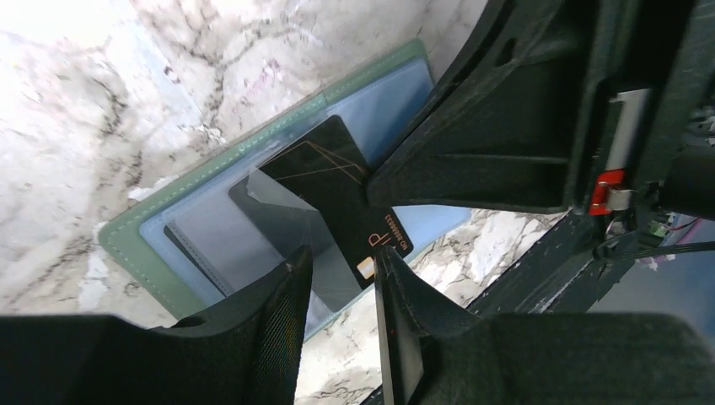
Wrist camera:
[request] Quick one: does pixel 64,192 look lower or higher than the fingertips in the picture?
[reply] Higher.
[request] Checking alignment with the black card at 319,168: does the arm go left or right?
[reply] Left.
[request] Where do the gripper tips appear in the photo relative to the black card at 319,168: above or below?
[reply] Below.
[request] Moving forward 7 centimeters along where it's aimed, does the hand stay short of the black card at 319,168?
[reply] No.
